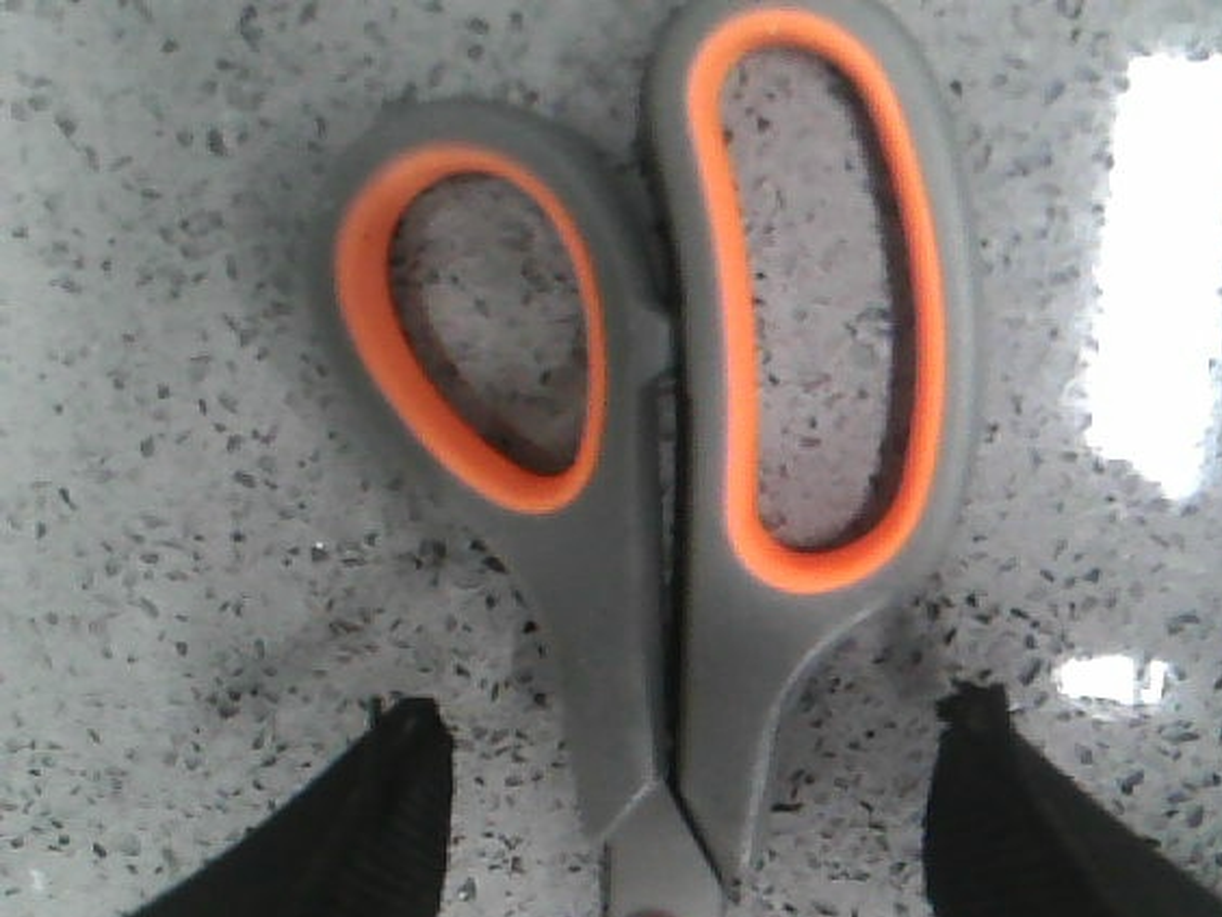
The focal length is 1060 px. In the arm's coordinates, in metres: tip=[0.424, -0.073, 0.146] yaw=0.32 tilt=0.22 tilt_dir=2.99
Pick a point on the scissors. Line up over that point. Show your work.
Scissors: at (672, 705)
Where the gripper would land: (713, 715)
Offset right in the image ≈ -0.005 m
Offset up in the image ≈ 0.000 m
Image right, in the arm's axes = (cos(yaw), sin(yaw)) = (cos(0.32), sin(0.32)) = (0.949, 0.315)
Image up, in the arm's axes = (-sin(yaw), cos(yaw)) = (-0.315, 0.949)
Move = offset right × image right + offset up × image up = -0.005 × (0.949, 0.315) + 0.000 × (-0.315, 0.949) = (-0.005, -0.002) m
Target = tip + move = (0.424, -0.073) + (-0.005, -0.002) = (0.419, -0.075) m
Length of the move = √((-0.005)² + (-0.002)²) = 0.005 m
Already lined up (within 0.02 m)? 0.005 < 0.02, so yes
